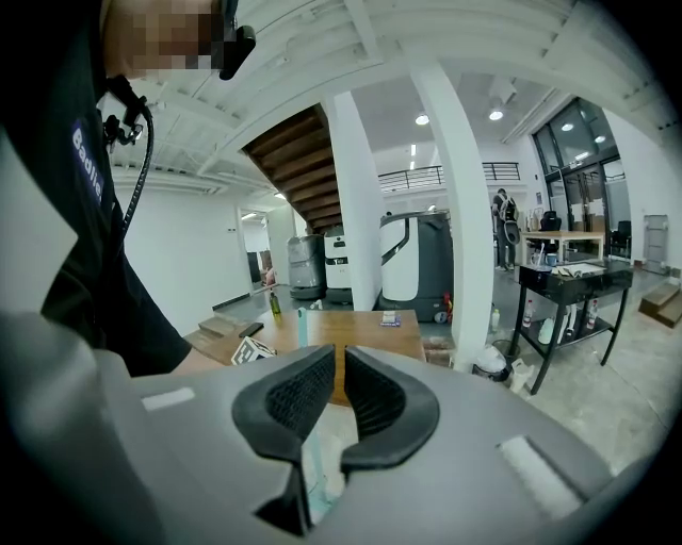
<question>Which one is farther, camera-wise: the point at (x=415, y=196) or the point at (x=218, y=261)? Use a full sentence.</question>
<answer>Of the point at (x=415, y=196) and the point at (x=218, y=261), the more distant from the viewpoint is the point at (x=415, y=196).</answer>
<question>Next: the point at (x=393, y=292) or the point at (x=201, y=299), which is closer to the camera? Use a full sentence.</question>
<answer>Between the point at (x=393, y=292) and the point at (x=201, y=299), the one more in the foreground is the point at (x=393, y=292).</answer>
<question>How far off is the point at (x=263, y=295) from whoever took this picture (feet)? Round it. Use a full sentence.</question>
<answer>The camera is separated from the point at (x=263, y=295) by 11 ft.</answer>
<question>Does the point at (x=210, y=258) or the point at (x=487, y=320) sit farther from the camera? Use a full sentence.</question>
<answer>For the point at (x=210, y=258) versus the point at (x=487, y=320), the deeper object is the point at (x=210, y=258).</answer>
